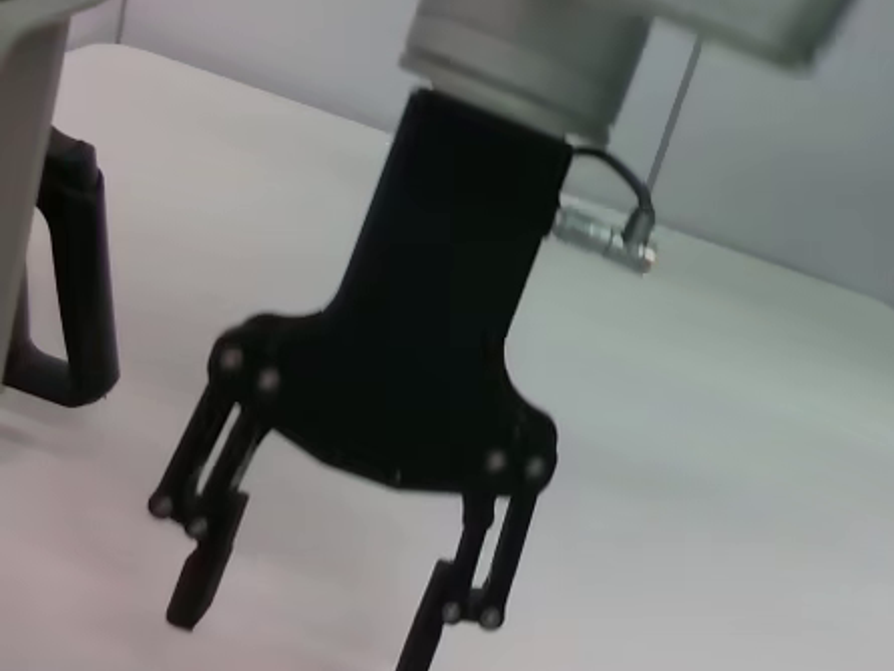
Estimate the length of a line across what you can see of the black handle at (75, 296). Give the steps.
Real span: about 8.2 cm
Edges: (56, 403), (99, 172)
Span in pixels = sqrt((99 - 56)^2 + (403 - 172)^2) = 235 px
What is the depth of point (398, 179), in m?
0.28
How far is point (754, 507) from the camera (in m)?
0.54
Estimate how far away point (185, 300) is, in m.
0.54
